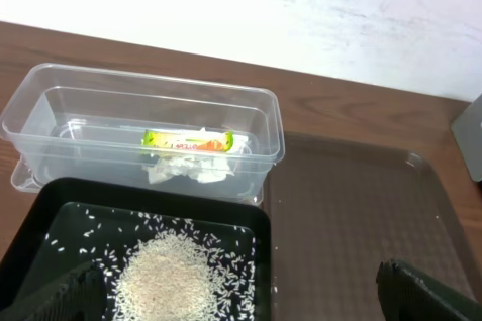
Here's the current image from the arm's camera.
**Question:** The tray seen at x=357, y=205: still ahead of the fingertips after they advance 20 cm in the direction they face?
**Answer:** yes

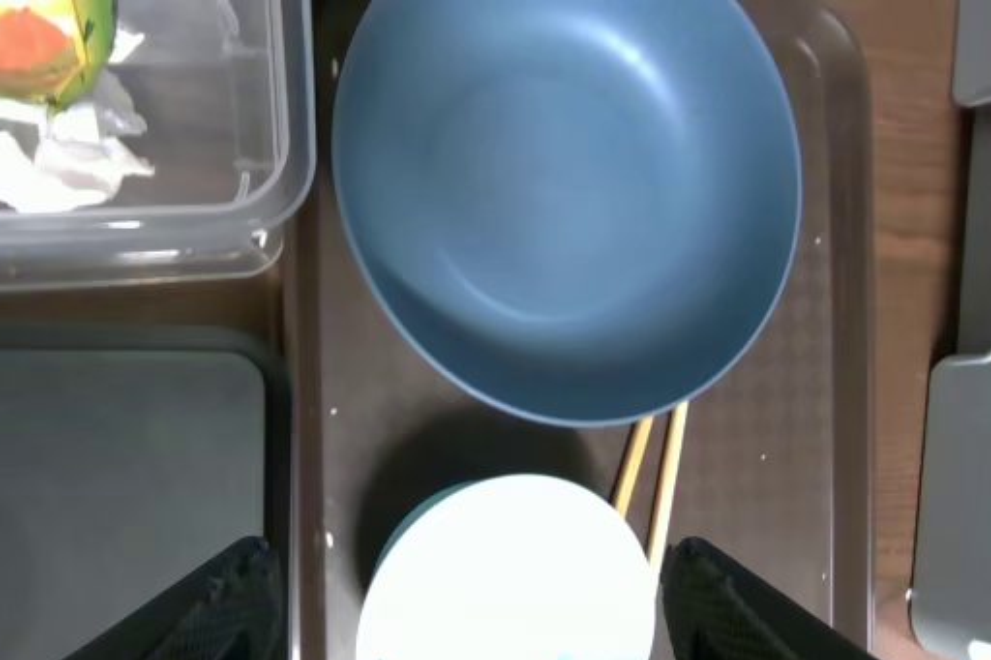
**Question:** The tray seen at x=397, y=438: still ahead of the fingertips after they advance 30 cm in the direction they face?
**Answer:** no

